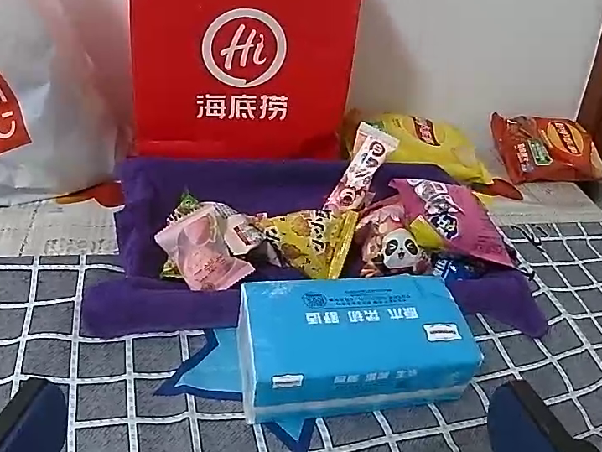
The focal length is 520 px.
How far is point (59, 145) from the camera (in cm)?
48.0
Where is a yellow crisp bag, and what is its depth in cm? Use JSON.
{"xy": [422, 142], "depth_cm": 61.4}
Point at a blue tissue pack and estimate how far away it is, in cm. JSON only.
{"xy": [320, 345], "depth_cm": 31.7}
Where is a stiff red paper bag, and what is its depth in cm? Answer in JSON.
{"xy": [246, 20], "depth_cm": 47.3}
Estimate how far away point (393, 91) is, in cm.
66.7
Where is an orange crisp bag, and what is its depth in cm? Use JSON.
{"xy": [539, 149], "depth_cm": 65.3}
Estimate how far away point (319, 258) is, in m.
0.430
